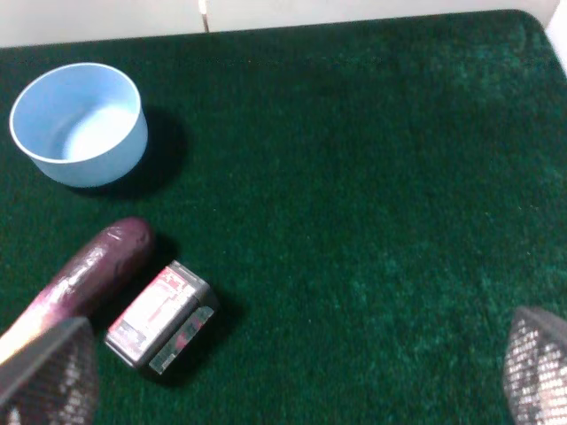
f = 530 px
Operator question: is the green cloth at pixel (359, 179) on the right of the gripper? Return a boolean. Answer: True
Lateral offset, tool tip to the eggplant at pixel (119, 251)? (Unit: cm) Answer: Left by 13.2 centimetres.
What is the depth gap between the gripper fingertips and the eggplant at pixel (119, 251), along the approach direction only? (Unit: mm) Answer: 282 millimetres.
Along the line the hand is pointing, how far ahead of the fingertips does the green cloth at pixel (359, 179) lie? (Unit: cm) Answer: 37.3 centimetres.
